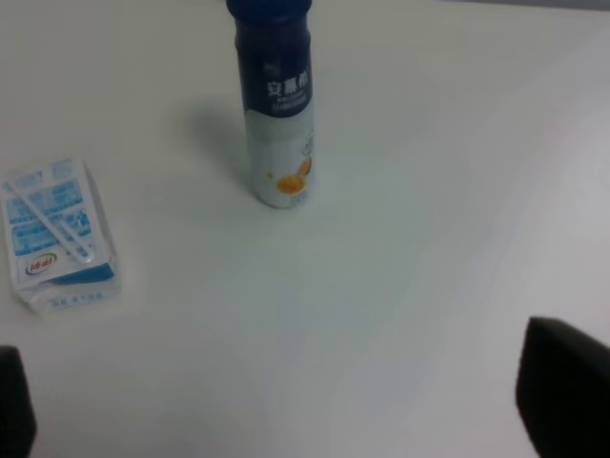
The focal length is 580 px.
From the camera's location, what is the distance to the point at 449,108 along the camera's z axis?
52.3cm

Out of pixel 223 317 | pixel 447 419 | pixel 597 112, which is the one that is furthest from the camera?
pixel 597 112

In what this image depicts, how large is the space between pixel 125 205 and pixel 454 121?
28.7cm

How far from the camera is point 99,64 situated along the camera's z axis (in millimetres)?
563

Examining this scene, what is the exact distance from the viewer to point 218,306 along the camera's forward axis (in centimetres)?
41.7

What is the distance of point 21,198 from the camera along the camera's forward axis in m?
0.425

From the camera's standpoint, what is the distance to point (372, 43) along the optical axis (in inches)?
22.61

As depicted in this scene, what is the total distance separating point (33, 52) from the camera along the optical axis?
0.575 meters

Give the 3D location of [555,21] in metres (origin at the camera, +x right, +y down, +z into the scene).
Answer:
(0.243, -0.218, 0.587)

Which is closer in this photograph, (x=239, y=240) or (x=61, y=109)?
(x=239, y=240)

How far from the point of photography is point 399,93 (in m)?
0.534

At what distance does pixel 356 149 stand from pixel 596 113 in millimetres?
214

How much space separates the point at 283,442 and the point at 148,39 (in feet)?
1.363

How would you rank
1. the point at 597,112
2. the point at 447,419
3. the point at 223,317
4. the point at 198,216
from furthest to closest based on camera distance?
the point at 597,112 > the point at 198,216 > the point at 223,317 > the point at 447,419

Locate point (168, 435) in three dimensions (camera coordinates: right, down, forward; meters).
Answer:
(-0.089, 0.121, 0.368)

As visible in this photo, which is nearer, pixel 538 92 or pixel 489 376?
pixel 489 376

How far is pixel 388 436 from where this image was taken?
1.198 feet

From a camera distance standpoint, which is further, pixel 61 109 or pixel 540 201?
pixel 61 109

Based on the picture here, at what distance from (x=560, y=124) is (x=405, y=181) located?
15.1 centimetres

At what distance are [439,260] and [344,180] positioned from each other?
0.103 metres

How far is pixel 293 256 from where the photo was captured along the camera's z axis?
440mm

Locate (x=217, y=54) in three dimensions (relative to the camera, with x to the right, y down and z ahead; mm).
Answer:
(-90, -180, 568)

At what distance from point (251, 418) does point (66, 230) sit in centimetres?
18.2
